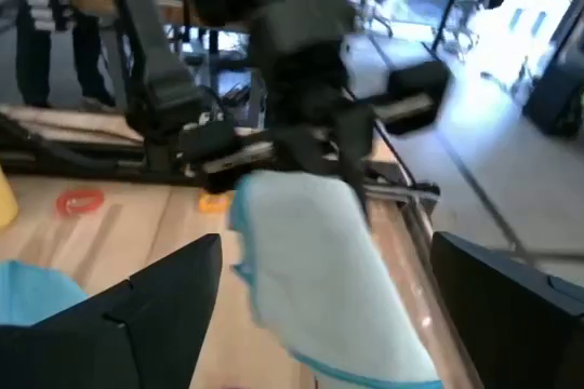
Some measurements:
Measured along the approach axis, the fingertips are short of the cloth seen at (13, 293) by 18.0 centimetres.
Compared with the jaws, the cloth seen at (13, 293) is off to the left.
